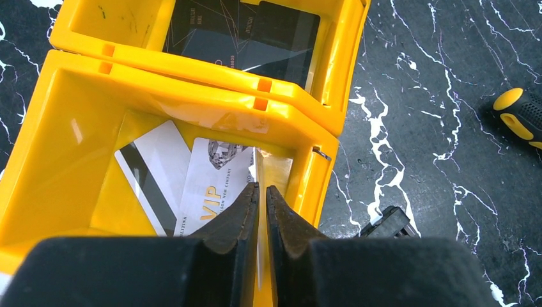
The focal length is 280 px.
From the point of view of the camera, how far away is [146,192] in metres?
0.217

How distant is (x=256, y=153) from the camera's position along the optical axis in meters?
0.214

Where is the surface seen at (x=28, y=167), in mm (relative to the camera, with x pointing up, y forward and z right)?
(-6, 148, -129)

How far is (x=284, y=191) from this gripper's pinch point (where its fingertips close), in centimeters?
6.8

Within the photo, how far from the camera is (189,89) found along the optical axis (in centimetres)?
15.0

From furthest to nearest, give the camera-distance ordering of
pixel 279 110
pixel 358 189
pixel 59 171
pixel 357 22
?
pixel 358 189, pixel 357 22, pixel 59 171, pixel 279 110

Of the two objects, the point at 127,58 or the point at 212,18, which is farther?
the point at 212,18

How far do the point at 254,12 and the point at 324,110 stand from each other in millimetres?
121

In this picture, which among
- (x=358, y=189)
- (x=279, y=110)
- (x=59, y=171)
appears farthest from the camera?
(x=358, y=189)

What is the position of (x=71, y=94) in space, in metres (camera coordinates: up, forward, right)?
(0.036, 0.162, -0.115)

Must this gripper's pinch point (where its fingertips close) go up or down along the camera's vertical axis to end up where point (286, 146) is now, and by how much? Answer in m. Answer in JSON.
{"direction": "up", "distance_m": 0.025}

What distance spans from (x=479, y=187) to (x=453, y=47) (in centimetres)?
12.1

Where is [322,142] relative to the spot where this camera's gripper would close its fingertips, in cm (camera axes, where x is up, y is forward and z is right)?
(2.6, 3.0, 3.9)

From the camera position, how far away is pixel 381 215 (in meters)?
0.219

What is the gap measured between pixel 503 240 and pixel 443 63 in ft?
0.500

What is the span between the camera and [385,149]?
22.5cm

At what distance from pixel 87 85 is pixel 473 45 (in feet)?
0.991

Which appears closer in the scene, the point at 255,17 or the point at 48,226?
the point at 48,226

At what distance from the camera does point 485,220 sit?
8.64 inches

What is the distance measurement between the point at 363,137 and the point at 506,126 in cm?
12.2

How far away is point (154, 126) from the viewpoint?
0.223 m

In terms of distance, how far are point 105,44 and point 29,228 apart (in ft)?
0.375

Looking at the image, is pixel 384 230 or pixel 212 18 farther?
pixel 212 18

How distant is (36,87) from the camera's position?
0.489ft

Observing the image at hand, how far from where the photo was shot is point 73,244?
3.3 centimetres

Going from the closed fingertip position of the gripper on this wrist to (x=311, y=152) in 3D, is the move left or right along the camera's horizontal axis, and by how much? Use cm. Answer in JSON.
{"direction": "right", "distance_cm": 3.2}

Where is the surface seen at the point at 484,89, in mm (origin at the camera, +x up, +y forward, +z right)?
(56, 232, 185)
